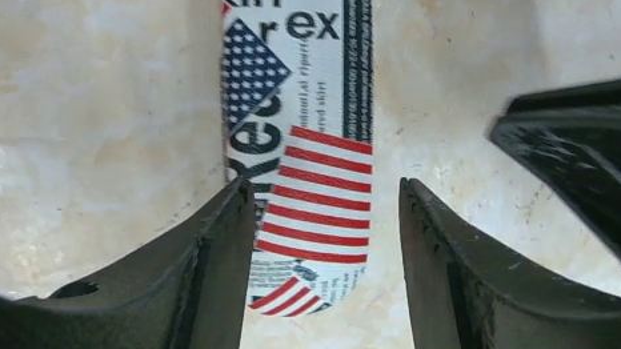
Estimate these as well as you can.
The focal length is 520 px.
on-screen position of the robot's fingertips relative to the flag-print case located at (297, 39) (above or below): Below
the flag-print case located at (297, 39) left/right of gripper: Left
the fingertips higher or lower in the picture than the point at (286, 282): Higher
